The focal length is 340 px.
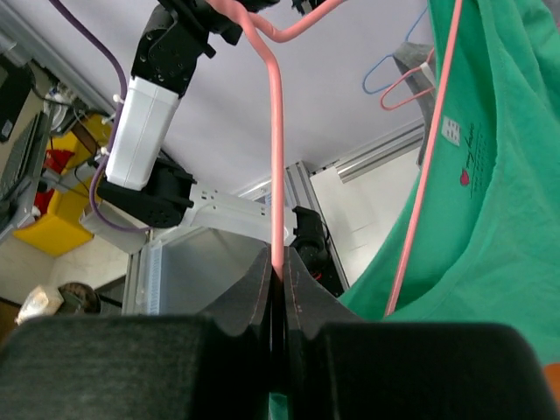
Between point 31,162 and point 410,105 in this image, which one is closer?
point 31,162

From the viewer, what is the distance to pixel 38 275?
2596mm

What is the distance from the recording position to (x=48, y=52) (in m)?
0.598

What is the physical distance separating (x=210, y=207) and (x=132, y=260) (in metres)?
0.614

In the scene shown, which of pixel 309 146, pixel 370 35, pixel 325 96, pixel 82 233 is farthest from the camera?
pixel 82 233

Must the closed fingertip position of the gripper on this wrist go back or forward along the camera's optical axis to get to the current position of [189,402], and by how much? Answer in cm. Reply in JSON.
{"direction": "back", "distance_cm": 11.8}

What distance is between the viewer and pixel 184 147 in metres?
0.811

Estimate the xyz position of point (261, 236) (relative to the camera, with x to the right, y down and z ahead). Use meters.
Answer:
(-0.035, 0.039, 0.600)

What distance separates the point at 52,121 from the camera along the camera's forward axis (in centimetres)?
81.7

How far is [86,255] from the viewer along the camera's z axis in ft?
8.789

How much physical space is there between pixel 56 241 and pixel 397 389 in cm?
320.1

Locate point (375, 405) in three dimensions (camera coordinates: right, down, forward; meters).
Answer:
(0.008, 0.016, 0.029)

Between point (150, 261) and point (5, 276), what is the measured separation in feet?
6.888

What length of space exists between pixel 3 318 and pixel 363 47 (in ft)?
8.909

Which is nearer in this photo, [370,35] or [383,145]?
[370,35]

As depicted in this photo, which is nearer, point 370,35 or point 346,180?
point 370,35

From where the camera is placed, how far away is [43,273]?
8.639ft

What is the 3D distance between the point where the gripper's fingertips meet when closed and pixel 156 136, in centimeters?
32.7

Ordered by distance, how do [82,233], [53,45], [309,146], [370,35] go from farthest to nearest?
[82,233] > [309,146] > [370,35] > [53,45]

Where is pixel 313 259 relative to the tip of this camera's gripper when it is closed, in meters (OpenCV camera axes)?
(0.063, 0.067, 0.495)

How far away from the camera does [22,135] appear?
819mm

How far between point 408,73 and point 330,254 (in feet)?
1.243

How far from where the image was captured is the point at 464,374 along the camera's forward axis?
1.19 inches

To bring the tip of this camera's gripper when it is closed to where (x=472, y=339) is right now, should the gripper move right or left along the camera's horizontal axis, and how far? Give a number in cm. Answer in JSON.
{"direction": "right", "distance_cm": 1.9}

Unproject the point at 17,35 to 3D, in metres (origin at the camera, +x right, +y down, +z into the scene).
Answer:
(-0.443, -0.301, 0.570)

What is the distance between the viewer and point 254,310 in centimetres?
8.0

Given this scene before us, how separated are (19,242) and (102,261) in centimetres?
66.1
